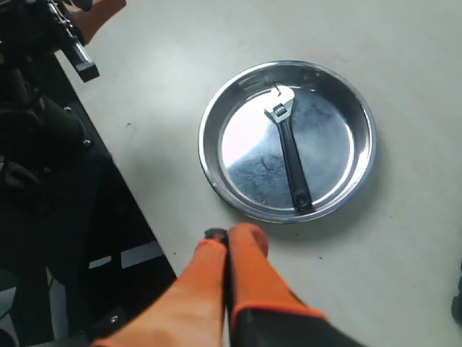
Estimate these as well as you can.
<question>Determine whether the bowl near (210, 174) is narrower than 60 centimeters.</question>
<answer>yep</answer>
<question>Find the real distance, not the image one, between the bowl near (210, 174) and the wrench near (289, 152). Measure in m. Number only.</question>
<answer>0.112</answer>
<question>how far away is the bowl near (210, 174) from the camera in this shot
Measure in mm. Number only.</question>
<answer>483</answer>
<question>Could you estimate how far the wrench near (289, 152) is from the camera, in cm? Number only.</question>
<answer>48.9</answer>
